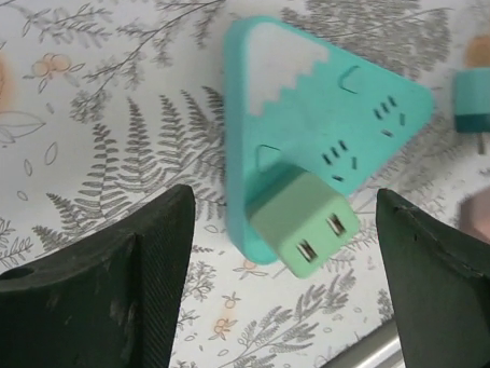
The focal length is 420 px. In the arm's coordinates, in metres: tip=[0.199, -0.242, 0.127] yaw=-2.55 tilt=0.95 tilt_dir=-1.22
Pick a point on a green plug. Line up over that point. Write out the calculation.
Green plug: pixel (304, 226)
Going straight down, the gripper lands at: (237, 183)
Error right in the image ≈ 0.021 m
Error up in the image ≈ -0.017 m
Image right, in the arm's axes = (cos(yaw), sin(yaw)) = (cos(-2.55), sin(-2.55)) = (-0.830, -0.558)
Image up, in the arm's axes = (-sin(yaw), cos(yaw)) = (0.558, -0.830)
Move = error right * image right + error up * image up = 0.021 * (-0.830, -0.558) + (-0.017) * (0.558, -0.830) = (-0.027, 0.002) m
Goal = tip + move = (0.199, -0.242) + (-0.027, 0.002) = (0.172, -0.240) m
Distance to move = sqrt((-0.027)^2 + 0.002^2) = 0.027 m
Lined up before moving (within 0.02 m)? 0.027 >= 0.02, so no
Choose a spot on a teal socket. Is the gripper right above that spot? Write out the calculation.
Teal socket: pixel (317, 104)
Going straight down, the gripper lands at: (237, 183)
Error right in the image ≈ 0.043 m
Error up in the image ≈ 0.044 m
Image right, in the arm's axes = (cos(yaw), sin(yaw)) = (cos(-2.55), sin(-2.55)) = (-0.830, -0.558)
Image up, in the arm's axes = (-sin(yaw), cos(yaw)) = (0.558, -0.830)
Move = error right * image right + error up * image up = 0.043 * (-0.830, -0.558) + 0.044 * (0.558, -0.830) = (-0.011, -0.061) m
Goal = tip + move = (0.199, -0.242) + (-0.011, -0.061) = (0.188, -0.303) m
Distance to move = sqrt((-0.011)^2 + (-0.061)^2) = 0.062 m
Lined up (within 0.02 m)? 0.062 >= 0.02, so no
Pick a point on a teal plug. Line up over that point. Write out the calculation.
Teal plug: pixel (487, 101)
Going straight down, the gripper lands at: (237, 183)
Error right in the image ≈ 0.173 m
Error up in the image ≈ 0.053 m
Image right, in the arm's axes = (cos(yaw), sin(yaw)) = (cos(-2.55), sin(-2.55)) = (-0.830, -0.558)
Image up, in the arm's axes = (-sin(yaw), cos(yaw)) = (0.558, -0.830)
Move = error right * image right + error up * image up = 0.173 * (-0.830, -0.558) + 0.053 * (0.558, -0.830) = (-0.114, -0.141) m
Goal = tip + move = (0.199, -0.242) + (-0.114, -0.141) = (0.085, -0.383) m
Distance to move = sqrt((-0.114)^2 + (-0.141)^2) = 0.181 m
Lined up before moving (within 0.02 m)? 0.181 >= 0.02, so no
